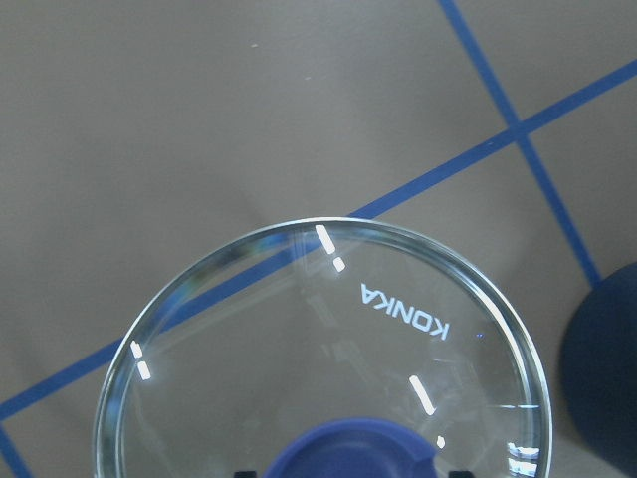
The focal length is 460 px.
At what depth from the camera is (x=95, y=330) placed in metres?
0.298

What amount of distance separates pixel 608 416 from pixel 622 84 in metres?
0.228

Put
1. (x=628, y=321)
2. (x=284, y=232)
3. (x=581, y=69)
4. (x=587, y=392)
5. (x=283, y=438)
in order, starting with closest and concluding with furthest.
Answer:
(x=284, y=232)
(x=283, y=438)
(x=628, y=321)
(x=587, y=392)
(x=581, y=69)

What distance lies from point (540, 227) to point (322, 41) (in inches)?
7.77

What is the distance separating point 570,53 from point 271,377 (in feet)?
0.982

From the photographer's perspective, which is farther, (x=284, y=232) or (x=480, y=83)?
(x=480, y=83)

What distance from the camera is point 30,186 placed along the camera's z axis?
0.294 m

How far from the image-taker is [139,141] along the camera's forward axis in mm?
299

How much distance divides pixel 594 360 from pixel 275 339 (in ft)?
0.672

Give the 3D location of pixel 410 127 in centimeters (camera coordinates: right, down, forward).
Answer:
(6.3, -7.7, 31.5)

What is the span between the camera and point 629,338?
0.271m

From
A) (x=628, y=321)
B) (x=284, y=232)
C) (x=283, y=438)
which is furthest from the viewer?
(x=628, y=321)

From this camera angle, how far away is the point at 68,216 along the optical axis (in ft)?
0.971

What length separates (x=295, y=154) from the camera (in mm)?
308

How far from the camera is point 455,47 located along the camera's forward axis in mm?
317

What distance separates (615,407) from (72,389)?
33.8cm

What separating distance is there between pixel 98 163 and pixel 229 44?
0.115 metres

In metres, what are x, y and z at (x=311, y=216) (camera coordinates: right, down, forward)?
(-0.005, -0.016, 0.312)

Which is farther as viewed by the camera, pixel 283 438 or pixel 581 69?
pixel 581 69

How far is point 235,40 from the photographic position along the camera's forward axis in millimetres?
303

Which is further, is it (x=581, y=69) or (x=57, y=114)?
(x=581, y=69)

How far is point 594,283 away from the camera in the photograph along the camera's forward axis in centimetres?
32.8

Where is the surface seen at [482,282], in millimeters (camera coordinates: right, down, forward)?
(77, 19, 216)
